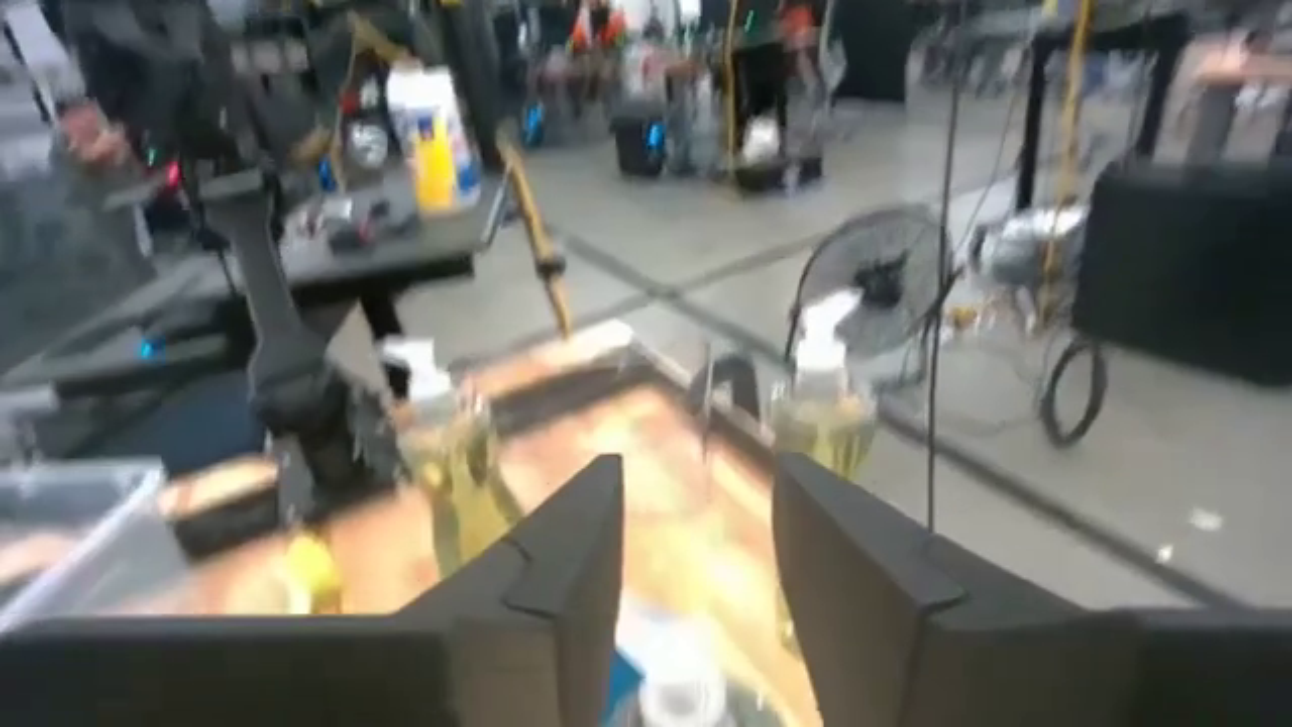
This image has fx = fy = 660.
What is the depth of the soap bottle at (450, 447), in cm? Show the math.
Physical span ≈ 5.6 cm
Edges: (407, 461), (496, 434)
Apparent span = √((496 − 407)² + (461 − 434)²) = 93 px
Distance = focal length × physical span ÷ apparent span = 660 × 5.6 ÷ 93 = 39.7 cm
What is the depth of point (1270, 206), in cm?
173.0
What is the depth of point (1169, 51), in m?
2.271
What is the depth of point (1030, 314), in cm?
240.7
